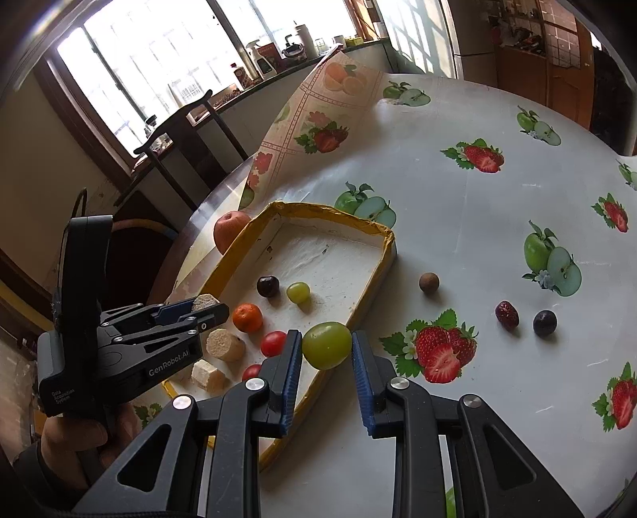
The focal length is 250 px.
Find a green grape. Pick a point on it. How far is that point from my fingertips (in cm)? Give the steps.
Where the fingertips would meet: pixel (327, 341), depth ≈ 12.9 cm
Green grape: pixel (326, 346), depth ≈ 11.5 cm
Ahead = object depth − fingertip depth = 11.5 − 12.9 = -1.4 cm
Right of the fingertips ≈ 0.0 cm
Down from the fingertips ≈ -0.2 cm
Total distance = √(ahead² + right² + down²) = √((-1.4)² + 0.0² + (-0.2)²) = 1.4 cm
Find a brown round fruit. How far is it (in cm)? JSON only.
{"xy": [507, 317], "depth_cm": 18.2}
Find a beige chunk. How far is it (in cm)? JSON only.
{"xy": [224, 346], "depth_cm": 25.7}
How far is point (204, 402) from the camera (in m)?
0.070
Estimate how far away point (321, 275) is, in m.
0.296
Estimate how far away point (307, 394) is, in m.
0.189
